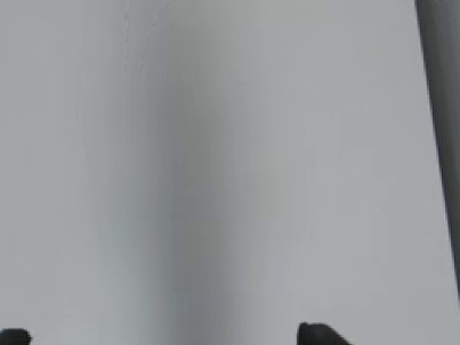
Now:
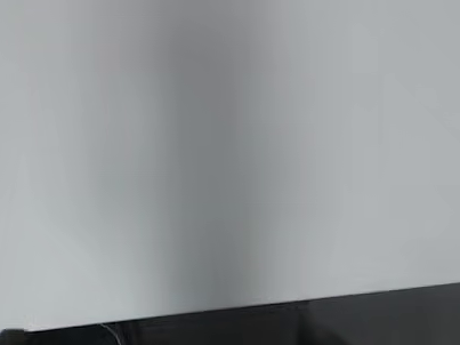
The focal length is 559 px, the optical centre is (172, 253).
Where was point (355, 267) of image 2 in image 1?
out of view
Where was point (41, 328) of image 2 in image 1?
out of view
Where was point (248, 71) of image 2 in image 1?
out of view
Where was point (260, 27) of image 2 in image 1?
out of view
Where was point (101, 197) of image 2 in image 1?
out of view
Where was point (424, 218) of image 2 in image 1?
out of view
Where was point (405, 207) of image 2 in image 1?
out of view
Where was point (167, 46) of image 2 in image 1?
out of view
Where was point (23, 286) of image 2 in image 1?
out of view
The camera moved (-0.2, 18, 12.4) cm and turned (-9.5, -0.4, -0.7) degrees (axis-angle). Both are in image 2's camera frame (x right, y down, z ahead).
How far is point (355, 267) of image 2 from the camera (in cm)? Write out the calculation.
Match in image 1: out of view, so can't triangulate
Estimated depth ≈ 30.8 cm
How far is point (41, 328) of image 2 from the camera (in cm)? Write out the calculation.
Match in image 1: out of view, so can't triangulate
Estimated depth ≈ 30.8 cm
